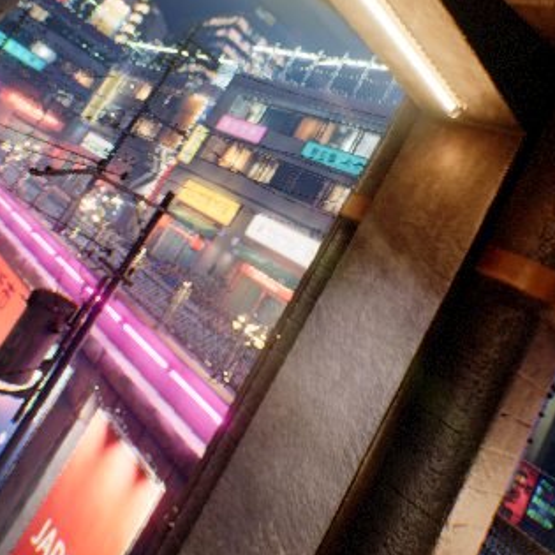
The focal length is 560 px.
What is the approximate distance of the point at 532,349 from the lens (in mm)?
5891

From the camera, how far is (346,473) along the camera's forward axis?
6058 millimetres

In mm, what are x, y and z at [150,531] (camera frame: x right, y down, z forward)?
(-2070, 4244, 11406)

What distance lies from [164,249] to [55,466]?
22.5m

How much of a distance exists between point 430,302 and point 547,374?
5.58 ft

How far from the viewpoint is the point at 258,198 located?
98.2 feet

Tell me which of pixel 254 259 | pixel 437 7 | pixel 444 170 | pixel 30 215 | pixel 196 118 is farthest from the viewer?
pixel 196 118

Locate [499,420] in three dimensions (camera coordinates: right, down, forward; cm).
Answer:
(231, 141, 590)

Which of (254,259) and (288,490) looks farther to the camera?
(254,259)

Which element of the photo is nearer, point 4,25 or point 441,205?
point 441,205

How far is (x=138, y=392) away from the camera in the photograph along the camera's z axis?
12.6 metres

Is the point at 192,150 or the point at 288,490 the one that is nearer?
the point at 288,490

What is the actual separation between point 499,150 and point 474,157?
0.98 ft

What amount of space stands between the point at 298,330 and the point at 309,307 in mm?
315

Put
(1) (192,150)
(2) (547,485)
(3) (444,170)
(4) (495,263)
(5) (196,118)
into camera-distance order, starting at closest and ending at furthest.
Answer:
(4) (495,263)
(3) (444,170)
(2) (547,485)
(1) (192,150)
(5) (196,118)

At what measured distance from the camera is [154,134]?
47.1m

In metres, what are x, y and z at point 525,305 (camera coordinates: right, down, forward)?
(2.61, 0.27, 5.74)

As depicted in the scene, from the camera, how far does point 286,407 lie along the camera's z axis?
6.81m

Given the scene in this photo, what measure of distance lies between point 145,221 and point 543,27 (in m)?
32.0

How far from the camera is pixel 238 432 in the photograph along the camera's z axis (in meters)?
7.68

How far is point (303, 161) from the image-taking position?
28.6 metres

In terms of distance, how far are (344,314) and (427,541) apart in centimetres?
234

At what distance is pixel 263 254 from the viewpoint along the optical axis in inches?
1126
